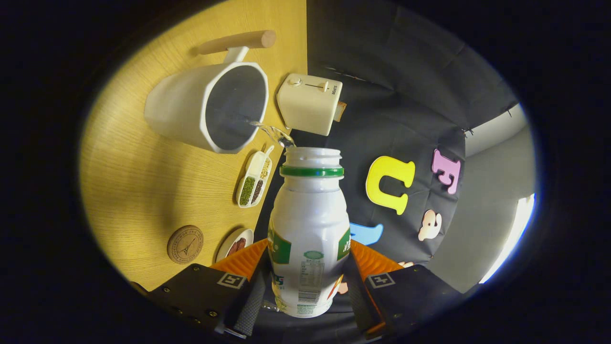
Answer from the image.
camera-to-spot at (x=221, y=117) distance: 5 inches
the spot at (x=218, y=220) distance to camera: 11 inches
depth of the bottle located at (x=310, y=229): 3 inches
